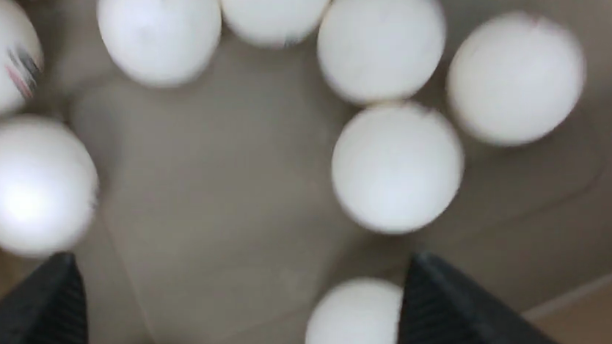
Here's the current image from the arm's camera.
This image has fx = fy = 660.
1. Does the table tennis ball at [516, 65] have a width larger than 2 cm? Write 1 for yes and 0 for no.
1
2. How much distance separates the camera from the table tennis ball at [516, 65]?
About 0.212 m.
